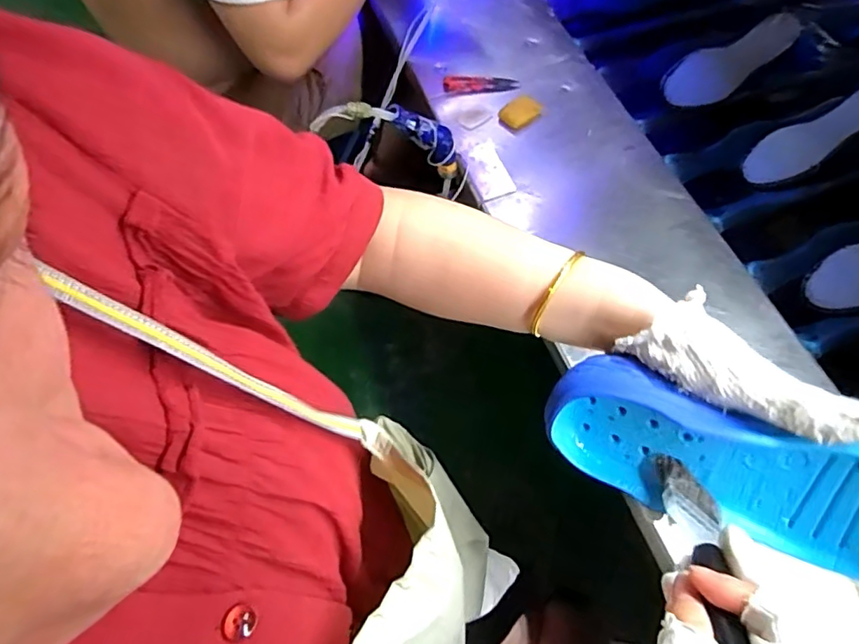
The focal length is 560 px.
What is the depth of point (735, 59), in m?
0.78
